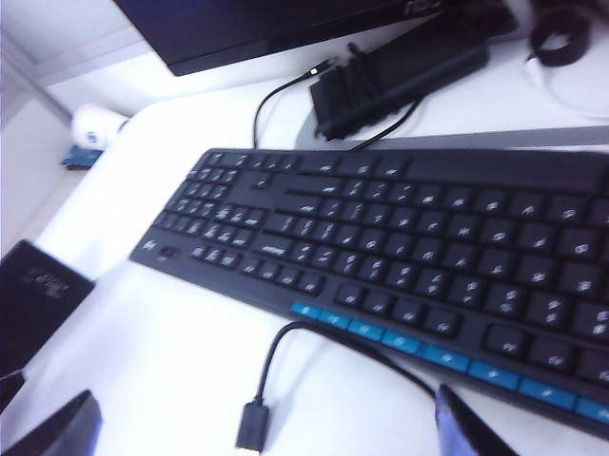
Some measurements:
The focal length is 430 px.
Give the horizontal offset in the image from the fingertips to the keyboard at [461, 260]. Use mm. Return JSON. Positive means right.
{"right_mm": 89}
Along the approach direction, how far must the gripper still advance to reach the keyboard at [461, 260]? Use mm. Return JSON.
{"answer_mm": 131}
